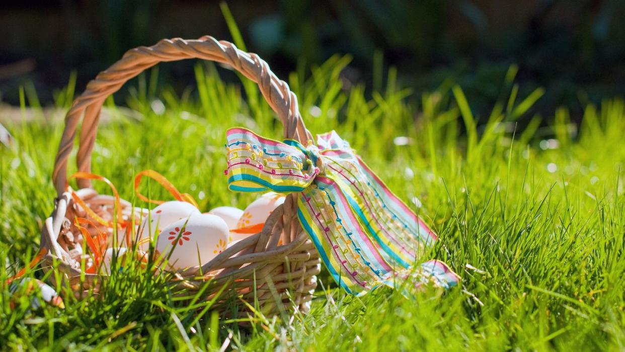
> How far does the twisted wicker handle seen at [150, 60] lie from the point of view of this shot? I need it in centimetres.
70.6 centimetres
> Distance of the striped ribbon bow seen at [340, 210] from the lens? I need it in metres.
0.677 metres
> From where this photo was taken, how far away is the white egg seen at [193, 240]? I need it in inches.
26.8 inches
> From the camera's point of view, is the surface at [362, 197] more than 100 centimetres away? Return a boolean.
False
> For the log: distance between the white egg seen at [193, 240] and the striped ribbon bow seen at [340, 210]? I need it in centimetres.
11.2 centimetres
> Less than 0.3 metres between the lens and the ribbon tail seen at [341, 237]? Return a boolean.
False
